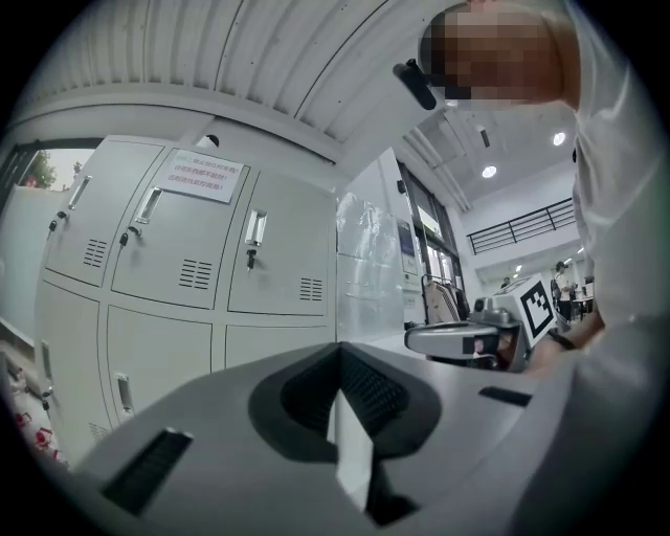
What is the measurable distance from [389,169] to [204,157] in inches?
92.87

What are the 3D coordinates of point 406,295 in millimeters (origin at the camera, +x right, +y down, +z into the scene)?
(700, 283, 1484)

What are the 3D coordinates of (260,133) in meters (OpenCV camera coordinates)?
(-0.604, -1.065, 0.958)

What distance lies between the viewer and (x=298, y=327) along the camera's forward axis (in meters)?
0.39

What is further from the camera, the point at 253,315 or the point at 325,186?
the point at 325,186

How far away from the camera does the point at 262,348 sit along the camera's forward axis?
32.7 cm

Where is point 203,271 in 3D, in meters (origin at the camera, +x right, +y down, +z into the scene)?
(-0.297, 0.010, 0.293)

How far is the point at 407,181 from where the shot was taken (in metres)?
3.18

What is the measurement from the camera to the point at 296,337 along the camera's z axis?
0.38m

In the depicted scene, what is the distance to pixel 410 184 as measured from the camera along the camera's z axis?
3.19 meters

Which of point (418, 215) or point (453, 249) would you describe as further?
point (453, 249)

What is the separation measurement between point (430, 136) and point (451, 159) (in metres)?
0.96

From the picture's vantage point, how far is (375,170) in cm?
176.6

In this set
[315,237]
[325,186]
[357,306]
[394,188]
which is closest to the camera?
[315,237]

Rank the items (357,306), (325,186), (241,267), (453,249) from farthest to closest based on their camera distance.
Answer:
(453,249), (325,186), (357,306), (241,267)

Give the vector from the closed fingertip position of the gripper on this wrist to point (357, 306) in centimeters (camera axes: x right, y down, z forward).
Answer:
(7.5, 9.9, 49.4)

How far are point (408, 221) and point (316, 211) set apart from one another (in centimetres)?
177.5

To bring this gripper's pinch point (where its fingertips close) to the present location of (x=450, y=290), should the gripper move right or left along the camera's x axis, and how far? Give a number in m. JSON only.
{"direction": "right", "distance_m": 1.322}

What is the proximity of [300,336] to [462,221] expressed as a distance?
21.382 feet

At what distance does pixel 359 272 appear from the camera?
0.65 metres

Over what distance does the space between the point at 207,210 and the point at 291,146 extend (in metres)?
1.18

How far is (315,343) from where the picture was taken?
1.327 ft

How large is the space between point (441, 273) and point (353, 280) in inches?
123.98

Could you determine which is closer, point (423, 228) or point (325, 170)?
point (325, 170)

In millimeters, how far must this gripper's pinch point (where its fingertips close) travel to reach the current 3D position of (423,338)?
96

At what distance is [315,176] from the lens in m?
1.19

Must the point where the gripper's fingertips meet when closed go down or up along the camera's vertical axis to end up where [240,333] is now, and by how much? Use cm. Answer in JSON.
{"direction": "down", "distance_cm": 9.5}
